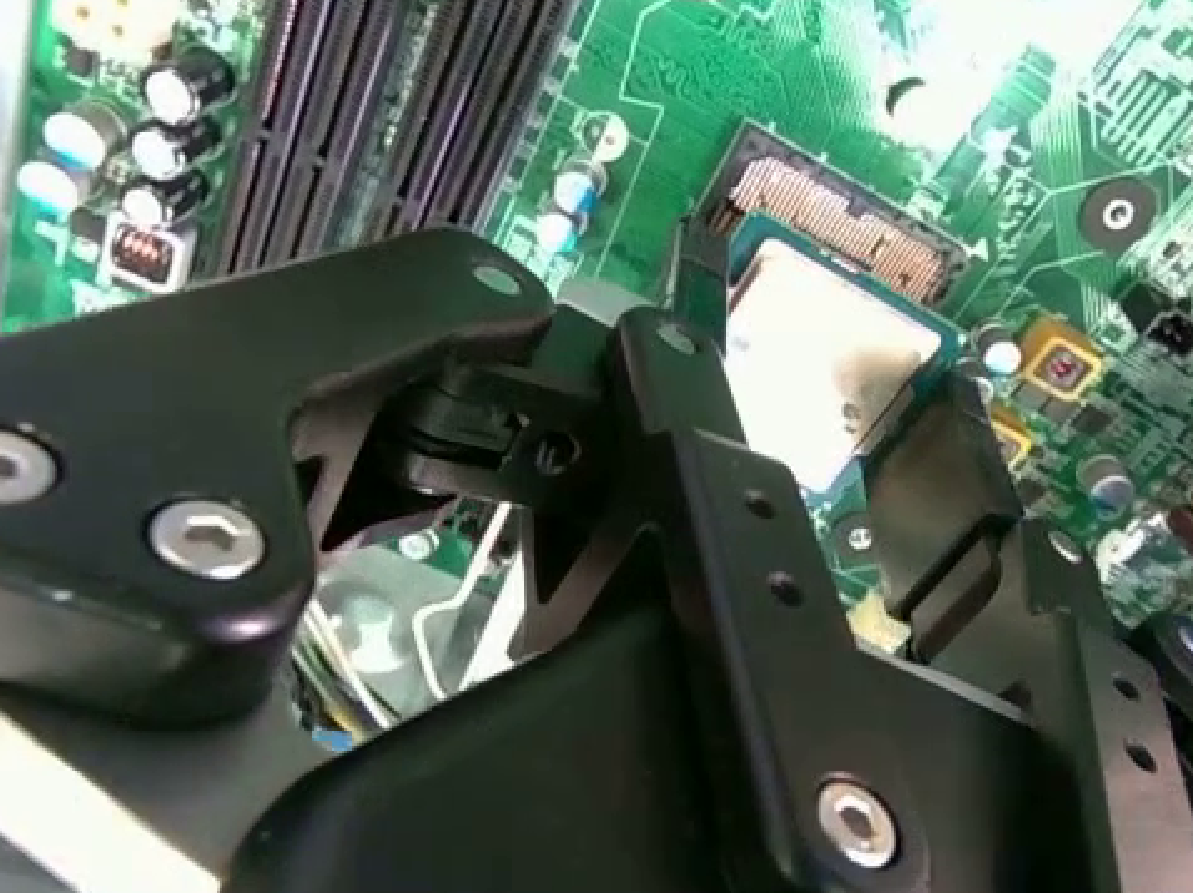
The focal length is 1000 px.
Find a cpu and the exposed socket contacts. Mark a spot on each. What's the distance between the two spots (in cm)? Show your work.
Cpu: pixel (814, 357), depth: about 15.3 cm
Exposed socket contacts: pixel (839, 200), depth: about 15.3 cm
Gap in the image plane: about 2.5 cm
Depth gap = 15.3 - 15.3 = 0.0 cm
Straight-line distance = sqrt(gap in the image plane^2 + depth gap^2) = sqrt(2.5^2 + 0.0^2) = 2.5 cm
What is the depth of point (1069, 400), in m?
0.18
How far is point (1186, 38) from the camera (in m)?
0.14
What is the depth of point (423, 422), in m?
0.10
